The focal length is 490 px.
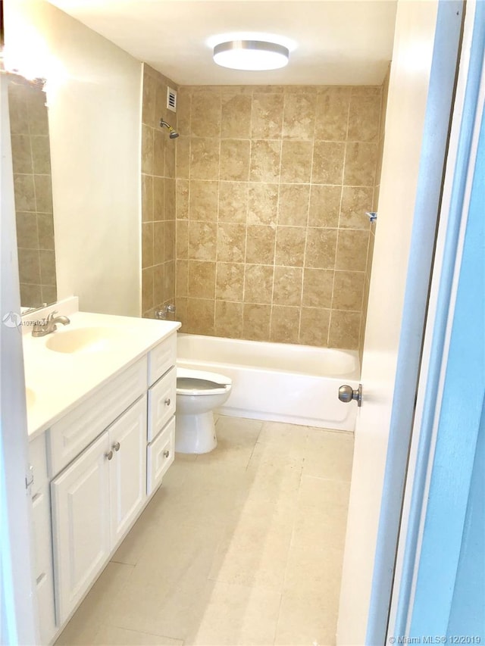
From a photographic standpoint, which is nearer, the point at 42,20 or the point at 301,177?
the point at 42,20

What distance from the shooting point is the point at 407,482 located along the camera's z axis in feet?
2.38

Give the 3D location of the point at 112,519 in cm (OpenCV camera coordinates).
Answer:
(-48, 72, 181)

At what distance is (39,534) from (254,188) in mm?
2890

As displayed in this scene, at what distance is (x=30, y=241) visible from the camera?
2.14m

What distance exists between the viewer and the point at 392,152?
1.06m

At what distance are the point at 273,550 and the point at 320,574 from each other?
0.23 metres

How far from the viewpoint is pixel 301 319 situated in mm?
3848

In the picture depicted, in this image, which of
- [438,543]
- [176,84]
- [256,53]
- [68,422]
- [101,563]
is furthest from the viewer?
[176,84]

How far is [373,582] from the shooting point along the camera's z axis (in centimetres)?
85

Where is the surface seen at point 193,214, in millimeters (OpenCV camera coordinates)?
(-378, -838, 3820)

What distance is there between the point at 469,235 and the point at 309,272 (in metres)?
3.20

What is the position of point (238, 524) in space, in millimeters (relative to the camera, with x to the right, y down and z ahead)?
(-19, 939, 2301)

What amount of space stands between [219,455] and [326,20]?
2290 mm

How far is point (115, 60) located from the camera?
2.71 meters

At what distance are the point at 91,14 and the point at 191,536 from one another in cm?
239

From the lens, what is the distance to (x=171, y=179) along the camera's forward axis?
3.70 metres

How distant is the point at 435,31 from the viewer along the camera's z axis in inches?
24.8

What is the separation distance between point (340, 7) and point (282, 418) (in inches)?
93.1

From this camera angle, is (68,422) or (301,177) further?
(301,177)

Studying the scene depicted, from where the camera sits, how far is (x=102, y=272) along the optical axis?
9.09 feet

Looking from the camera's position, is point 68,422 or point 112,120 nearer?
point 68,422

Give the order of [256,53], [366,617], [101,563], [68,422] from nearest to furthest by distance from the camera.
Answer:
[366,617]
[68,422]
[101,563]
[256,53]
